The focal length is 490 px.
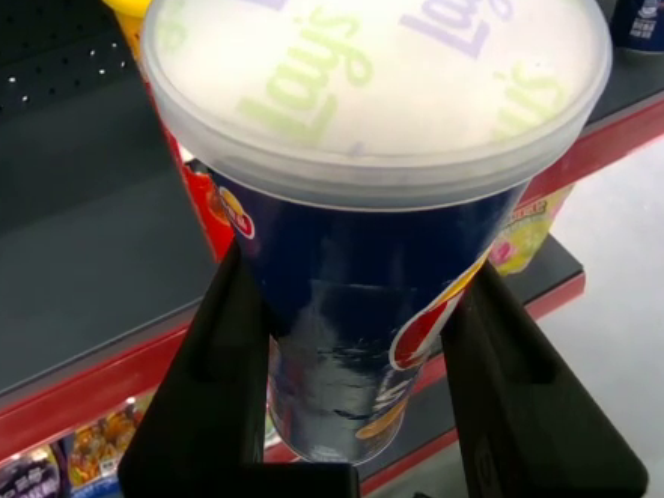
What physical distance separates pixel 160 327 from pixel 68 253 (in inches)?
4.21

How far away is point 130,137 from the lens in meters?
0.439

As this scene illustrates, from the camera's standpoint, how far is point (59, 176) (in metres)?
0.414

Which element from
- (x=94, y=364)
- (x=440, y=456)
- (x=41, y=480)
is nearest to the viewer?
(x=94, y=364)

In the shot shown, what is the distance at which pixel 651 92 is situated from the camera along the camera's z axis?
1.424ft

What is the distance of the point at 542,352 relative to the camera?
8.6 cm

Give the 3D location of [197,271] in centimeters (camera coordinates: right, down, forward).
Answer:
(-9.6, 1.7, 34.6)

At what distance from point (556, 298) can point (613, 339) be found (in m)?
0.633

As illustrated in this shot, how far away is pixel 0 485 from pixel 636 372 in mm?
1380

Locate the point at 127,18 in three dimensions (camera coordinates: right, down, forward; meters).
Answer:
(-0.082, -0.092, 0.191)

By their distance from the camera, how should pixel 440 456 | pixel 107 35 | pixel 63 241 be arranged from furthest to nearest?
pixel 440 456 > pixel 107 35 > pixel 63 241

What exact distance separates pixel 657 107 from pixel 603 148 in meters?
0.065

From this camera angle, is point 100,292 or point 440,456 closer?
point 100,292

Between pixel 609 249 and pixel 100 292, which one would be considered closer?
pixel 100 292

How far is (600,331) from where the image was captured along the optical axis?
1320 mm

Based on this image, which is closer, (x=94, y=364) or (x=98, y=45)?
(x=94, y=364)

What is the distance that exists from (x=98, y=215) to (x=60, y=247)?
0.123 feet

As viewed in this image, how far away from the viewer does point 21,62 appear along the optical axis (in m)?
0.441

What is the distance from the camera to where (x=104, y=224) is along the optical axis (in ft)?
1.242

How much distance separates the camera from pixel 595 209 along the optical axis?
1527 millimetres

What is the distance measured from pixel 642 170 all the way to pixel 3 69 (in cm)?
175.8

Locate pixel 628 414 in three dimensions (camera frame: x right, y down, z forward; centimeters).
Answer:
(72.9, 40.8, 121.0)

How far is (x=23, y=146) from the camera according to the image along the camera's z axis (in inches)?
17.39
